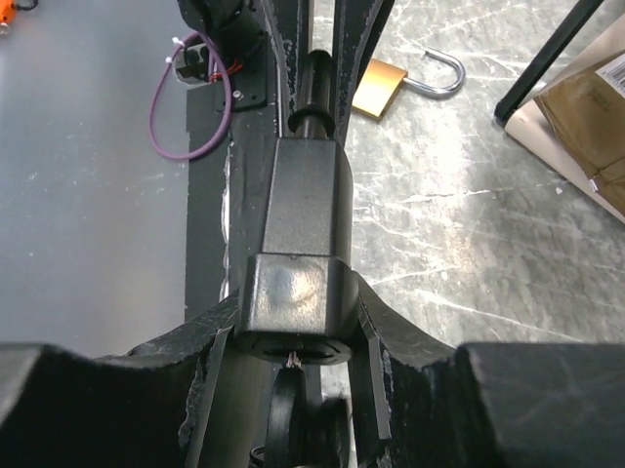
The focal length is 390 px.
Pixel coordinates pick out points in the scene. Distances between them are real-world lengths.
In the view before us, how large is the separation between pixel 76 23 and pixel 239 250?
0.500 metres

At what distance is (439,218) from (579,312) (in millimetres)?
153

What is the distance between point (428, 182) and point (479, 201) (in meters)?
0.057

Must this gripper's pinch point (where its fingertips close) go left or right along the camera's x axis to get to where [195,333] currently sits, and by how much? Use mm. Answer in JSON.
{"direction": "left", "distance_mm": 22}

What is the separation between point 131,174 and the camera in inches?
20.10

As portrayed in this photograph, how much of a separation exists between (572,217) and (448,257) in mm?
125

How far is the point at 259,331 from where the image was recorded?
0.258 ft

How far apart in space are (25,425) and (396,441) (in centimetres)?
5.1

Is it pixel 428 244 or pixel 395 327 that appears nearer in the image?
pixel 395 327

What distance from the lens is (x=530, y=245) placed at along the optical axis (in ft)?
1.234

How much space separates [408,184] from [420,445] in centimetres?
38.7

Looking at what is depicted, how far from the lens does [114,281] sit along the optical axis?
18.66 inches

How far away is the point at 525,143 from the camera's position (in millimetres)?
392

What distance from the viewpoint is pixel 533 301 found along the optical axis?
0.363m

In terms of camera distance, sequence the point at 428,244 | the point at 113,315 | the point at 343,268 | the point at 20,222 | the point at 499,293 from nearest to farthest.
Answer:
the point at 343,268 → the point at 499,293 → the point at 428,244 → the point at 113,315 → the point at 20,222

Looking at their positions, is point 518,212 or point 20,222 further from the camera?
point 20,222

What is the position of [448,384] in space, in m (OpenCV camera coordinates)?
(0.013, 0.016, 0.040)

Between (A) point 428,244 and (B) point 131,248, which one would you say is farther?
(B) point 131,248

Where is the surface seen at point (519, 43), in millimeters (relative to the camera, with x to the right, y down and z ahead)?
(227, -215, 432)

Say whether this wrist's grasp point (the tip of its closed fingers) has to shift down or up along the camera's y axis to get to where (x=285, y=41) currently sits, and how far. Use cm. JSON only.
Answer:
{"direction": "up", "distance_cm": 7.7}

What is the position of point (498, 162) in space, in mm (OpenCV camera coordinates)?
(189, -74, 404)

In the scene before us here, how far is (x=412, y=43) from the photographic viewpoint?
0.465m

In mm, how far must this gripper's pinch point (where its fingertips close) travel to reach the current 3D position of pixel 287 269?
66

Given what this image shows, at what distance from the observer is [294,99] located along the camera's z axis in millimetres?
117

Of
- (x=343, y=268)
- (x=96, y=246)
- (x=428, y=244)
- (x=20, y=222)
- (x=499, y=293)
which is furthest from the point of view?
(x=20, y=222)

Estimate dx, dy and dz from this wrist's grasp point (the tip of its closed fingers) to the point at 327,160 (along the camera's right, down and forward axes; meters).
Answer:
(0.007, -0.037, -0.051)

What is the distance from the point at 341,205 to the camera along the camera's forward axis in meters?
0.093
